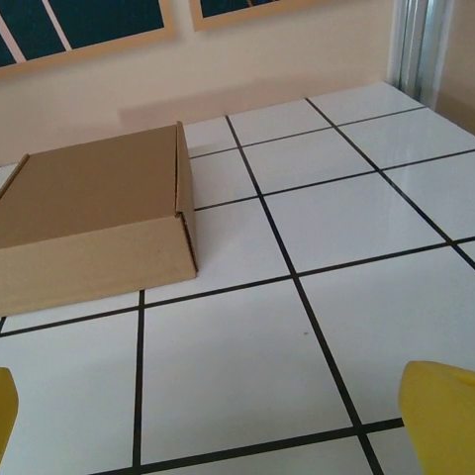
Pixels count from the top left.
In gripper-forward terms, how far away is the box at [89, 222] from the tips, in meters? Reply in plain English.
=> In the pointing direction, the distance still to close between the jaws and the box at [89, 222] is 0.160 meters.
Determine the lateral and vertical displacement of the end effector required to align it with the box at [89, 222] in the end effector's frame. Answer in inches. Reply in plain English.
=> In the gripper's frame, pointing the fingers straight at the box at [89, 222] calls for a shift of 2.8 inches to the left and 1.1 inches down.
